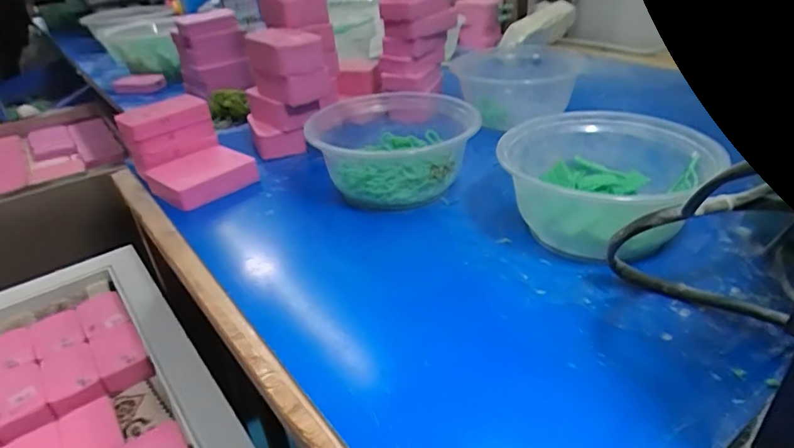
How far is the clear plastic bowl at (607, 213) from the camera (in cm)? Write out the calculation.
Edge pixels: (495, 156), (730, 156)
Physical span ≈ 16.2 cm
Span in pixels = 730 - 495 = 235 px
Focal length ≈ 500 px
Distance from the camera = focal length · physical span / span in pixels = 500 · 16.2 / 235 = 34.5 cm
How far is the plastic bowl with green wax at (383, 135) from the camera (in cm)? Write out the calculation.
Edge pixels: (303, 127), (481, 126)
Physical span ≈ 15.1 cm
Span in pixels = √((481 - 303)² + (127 - 126)²) = 178 px
Distance from the camera = focal length · physical span / span in pixels = 500 · 15.1 / 178 = 42.4 cm
